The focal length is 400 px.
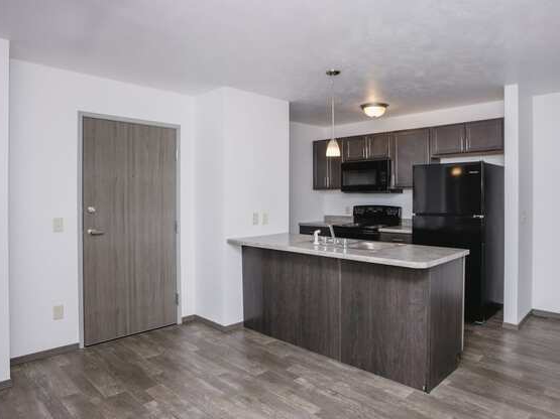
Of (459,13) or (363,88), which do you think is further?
(363,88)

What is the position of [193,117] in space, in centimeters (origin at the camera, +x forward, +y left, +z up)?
(423, 91, 97)

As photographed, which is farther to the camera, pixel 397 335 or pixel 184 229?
pixel 184 229

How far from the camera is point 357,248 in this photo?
319cm

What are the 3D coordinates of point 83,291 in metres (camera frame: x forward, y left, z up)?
(3.52, 1.69, -0.71)

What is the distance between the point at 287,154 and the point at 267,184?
0.45 metres

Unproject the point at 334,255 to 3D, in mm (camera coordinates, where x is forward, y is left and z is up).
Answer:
(2865, -396, -332)

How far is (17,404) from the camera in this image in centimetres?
257

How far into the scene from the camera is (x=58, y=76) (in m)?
3.39

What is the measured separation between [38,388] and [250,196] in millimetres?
2275

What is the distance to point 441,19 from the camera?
233 cm

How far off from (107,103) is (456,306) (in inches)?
133

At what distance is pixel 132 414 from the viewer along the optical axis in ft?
7.87

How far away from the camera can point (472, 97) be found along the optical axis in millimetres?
4144

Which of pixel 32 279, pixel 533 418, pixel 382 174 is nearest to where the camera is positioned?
pixel 533 418

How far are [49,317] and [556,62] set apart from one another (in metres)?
4.54

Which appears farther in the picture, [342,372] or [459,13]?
[342,372]

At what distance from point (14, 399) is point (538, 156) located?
197 inches

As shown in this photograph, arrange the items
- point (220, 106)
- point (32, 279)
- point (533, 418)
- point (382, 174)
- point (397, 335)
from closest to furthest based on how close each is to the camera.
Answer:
point (533, 418) < point (397, 335) < point (32, 279) < point (220, 106) < point (382, 174)

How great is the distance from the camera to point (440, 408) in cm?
234

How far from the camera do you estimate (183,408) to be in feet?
8.05

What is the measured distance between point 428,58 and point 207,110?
84.5 inches

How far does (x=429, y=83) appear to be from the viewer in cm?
363
